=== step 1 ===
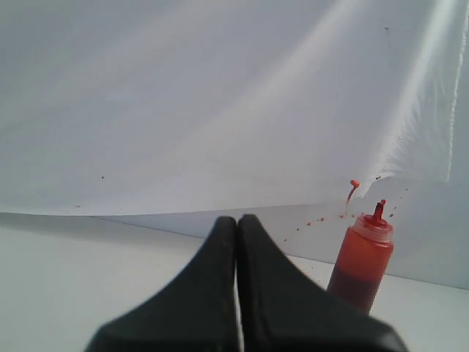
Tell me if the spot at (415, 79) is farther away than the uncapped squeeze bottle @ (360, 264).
Yes.
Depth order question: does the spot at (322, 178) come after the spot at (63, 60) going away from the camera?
Yes.
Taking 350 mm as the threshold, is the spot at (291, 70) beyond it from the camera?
Yes.
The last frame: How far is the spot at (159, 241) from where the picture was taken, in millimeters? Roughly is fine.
681
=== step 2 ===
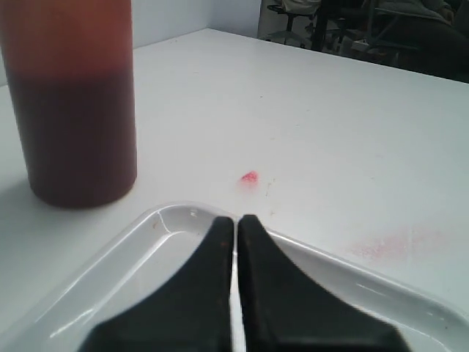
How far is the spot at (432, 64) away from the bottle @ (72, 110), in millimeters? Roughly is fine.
2616
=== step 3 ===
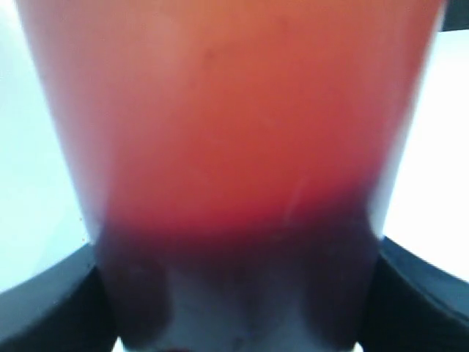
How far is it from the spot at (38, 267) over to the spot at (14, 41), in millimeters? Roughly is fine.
279
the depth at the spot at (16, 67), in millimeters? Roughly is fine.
428
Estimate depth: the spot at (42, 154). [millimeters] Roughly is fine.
458
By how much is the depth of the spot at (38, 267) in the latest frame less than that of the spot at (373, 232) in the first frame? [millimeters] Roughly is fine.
76
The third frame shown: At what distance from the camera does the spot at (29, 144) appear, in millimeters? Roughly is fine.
443
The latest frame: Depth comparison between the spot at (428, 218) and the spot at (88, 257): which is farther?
spot at (428, 218)
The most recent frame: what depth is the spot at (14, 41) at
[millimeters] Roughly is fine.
423
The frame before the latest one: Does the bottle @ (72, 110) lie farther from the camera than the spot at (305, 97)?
No.
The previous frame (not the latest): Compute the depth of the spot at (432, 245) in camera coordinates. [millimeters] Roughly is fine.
247
